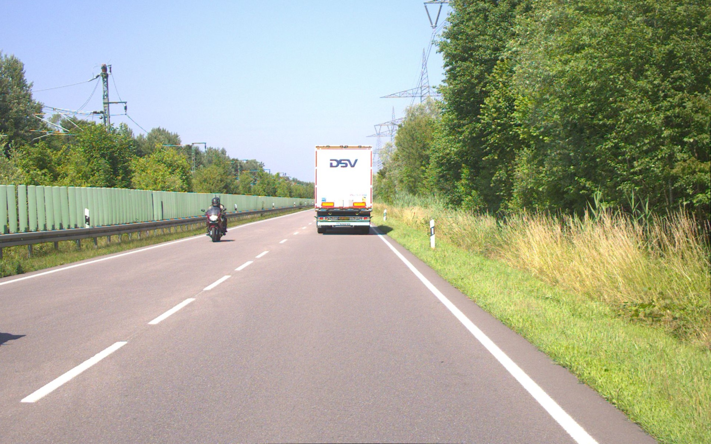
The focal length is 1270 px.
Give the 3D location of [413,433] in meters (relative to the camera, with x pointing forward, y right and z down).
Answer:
(8.39, 0.40, 1.42)

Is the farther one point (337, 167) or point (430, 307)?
point (337, 167)

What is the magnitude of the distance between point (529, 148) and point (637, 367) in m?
32.0

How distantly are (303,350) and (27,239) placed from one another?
789 inches

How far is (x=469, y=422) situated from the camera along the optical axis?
8.88 m

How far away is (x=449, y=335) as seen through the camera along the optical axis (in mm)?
14550

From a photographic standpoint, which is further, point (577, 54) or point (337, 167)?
point (337, 167)

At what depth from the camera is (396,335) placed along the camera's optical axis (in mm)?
14535

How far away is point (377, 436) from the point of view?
328 inches

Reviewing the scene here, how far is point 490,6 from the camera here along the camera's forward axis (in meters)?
44.6

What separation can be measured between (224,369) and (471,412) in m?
3.15

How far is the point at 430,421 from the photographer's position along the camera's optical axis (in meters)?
8.87

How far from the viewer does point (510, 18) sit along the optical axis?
43.9 m

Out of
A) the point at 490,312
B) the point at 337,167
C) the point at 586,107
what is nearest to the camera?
the point at 490,312

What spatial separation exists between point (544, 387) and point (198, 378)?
9.54 feet

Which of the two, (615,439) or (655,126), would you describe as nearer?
(615,439)

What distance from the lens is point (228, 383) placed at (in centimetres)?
1049

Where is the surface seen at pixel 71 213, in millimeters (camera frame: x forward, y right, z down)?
(35583, -7896, -103)

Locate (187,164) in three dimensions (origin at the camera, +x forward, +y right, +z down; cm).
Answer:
(7728, -1008, -320)

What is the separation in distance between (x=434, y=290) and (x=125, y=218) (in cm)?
2215

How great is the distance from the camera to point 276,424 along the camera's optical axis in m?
8.67

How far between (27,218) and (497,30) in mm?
18949

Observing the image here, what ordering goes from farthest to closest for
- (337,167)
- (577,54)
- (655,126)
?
(337,167), (577,54), (655,126)
